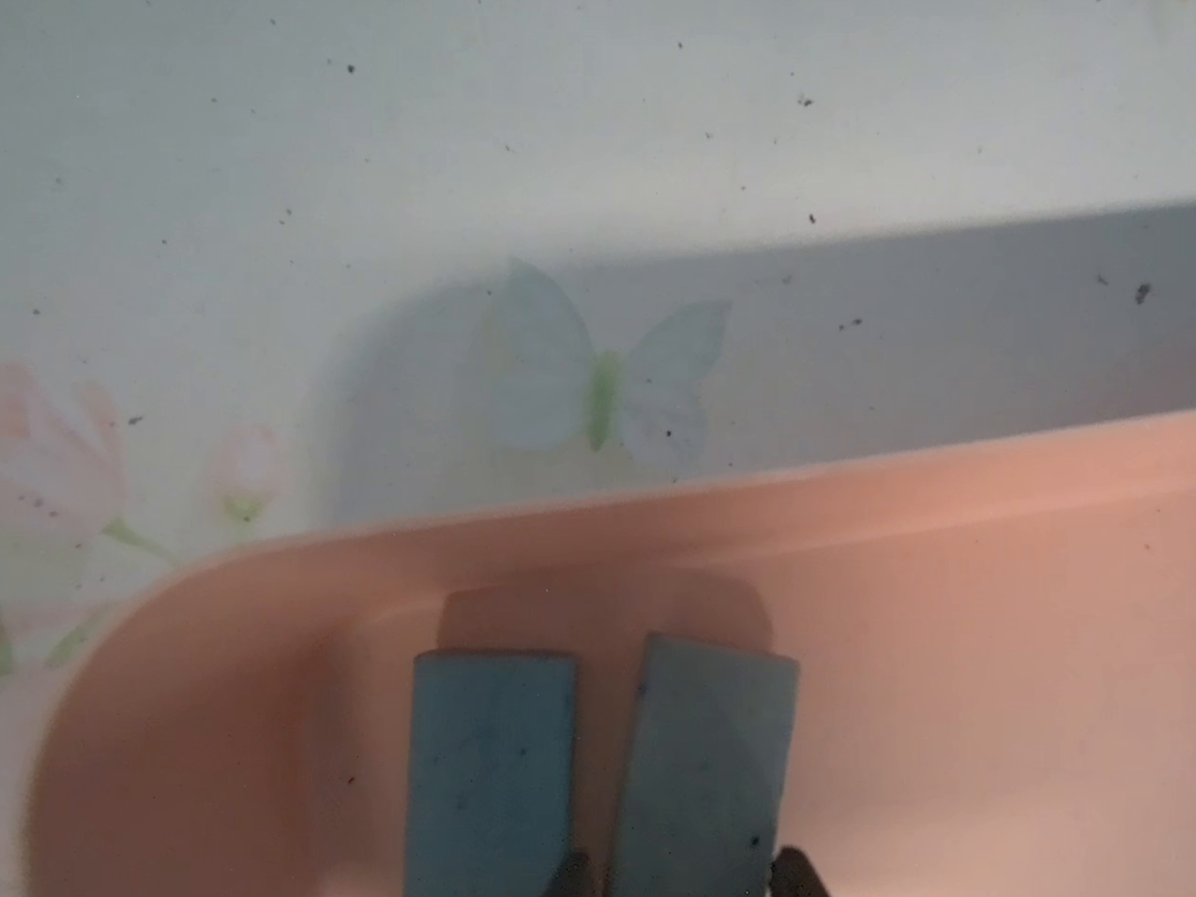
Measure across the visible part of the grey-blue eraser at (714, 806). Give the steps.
Physical size ≈ 2.5 cm
Edges: (620, 791), (778, 817)
Apparent size = √((778 - 620)² + (817 - 791)²) = 160 px
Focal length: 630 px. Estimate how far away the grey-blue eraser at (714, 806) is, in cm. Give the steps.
Distance from the camera = focal length · physical size / apparent size = 630 · 2.5 / 160 = 9.8 cm
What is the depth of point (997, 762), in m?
0.111
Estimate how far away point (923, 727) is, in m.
0.110
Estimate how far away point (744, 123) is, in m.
0.116
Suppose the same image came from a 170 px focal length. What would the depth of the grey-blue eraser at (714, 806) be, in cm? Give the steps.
Distance from the camera = focal length · physical size / apparent size = 170 · 2.5 / 160 = 2.7 cm
